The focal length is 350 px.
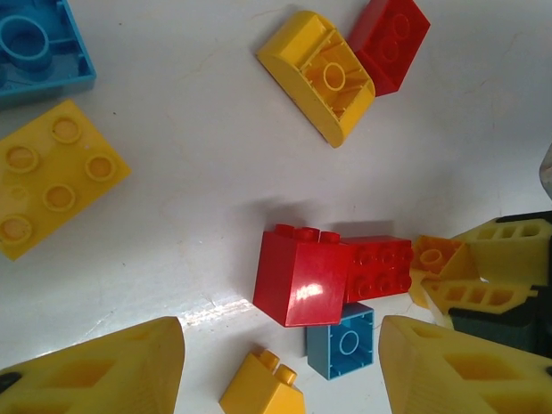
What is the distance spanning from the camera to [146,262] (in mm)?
151

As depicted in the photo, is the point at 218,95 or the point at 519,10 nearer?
the point at 218,95

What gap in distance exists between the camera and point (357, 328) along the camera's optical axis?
0.188 metres

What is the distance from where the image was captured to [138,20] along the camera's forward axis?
142mm

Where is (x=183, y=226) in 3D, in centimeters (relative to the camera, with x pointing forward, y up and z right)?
(15.8, -0.9, -4.2)

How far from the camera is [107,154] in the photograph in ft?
0.401

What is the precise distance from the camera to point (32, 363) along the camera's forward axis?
0.068 metres

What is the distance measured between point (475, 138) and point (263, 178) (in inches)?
7.20

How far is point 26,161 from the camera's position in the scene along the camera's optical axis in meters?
0.111

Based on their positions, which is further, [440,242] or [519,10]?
[519,10]

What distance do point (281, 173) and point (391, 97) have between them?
9.2 cm

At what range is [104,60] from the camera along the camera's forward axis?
0.137 meters

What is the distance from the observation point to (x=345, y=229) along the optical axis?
20.6cm

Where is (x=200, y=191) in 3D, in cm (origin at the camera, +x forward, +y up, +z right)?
(16.1, 0.7, -3.5)

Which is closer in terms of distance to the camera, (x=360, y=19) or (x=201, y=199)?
(x=201, y=199)

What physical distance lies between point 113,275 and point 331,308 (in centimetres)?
9.7

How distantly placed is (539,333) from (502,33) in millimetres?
232

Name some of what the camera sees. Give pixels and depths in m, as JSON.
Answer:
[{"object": "red cube", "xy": [301, 271], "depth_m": 0.154}, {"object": "blue lego", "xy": [341, 341], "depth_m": 0.184}, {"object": "small yellow lego", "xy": [261, 393], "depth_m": 0.157}]
